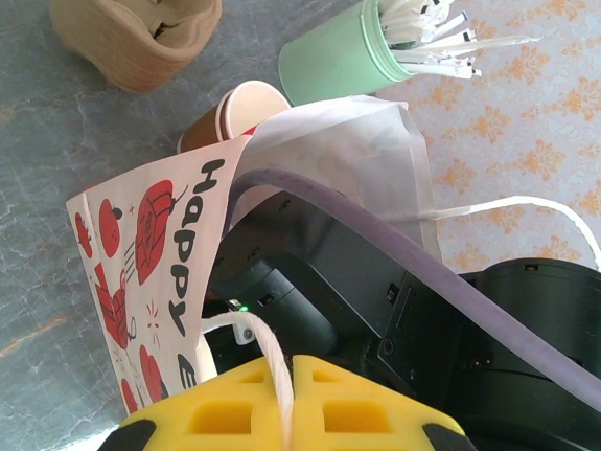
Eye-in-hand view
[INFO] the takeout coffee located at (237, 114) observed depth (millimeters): 354
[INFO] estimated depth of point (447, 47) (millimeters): 471
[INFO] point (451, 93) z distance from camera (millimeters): 696
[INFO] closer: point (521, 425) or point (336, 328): point (521, 425)
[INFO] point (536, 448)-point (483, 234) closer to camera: point (536, 448)
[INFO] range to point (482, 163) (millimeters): 668
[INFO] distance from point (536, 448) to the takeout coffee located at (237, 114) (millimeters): 308
